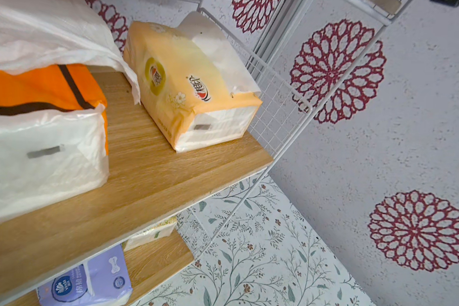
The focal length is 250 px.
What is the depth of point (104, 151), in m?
0.160
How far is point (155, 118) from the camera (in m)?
0.245
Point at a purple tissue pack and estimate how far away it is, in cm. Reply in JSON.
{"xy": [92, 288], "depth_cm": 31.0}
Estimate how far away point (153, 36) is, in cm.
23.7
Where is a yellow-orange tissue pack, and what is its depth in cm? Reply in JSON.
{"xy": [202, 116], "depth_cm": 21.5}
